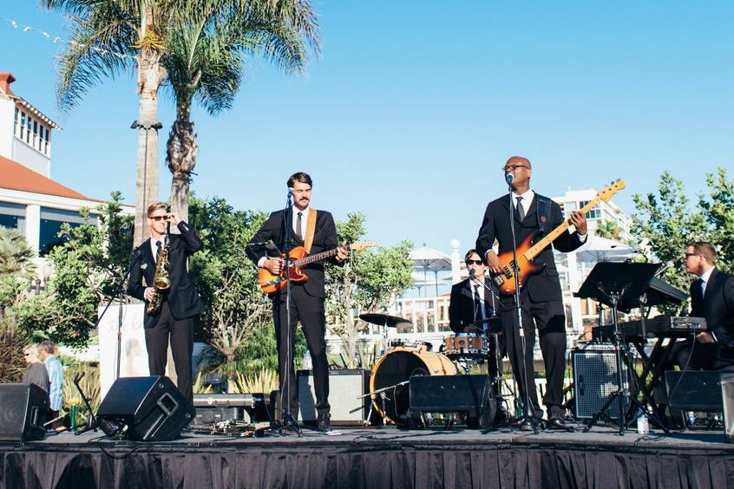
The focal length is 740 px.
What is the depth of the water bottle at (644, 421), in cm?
532.4
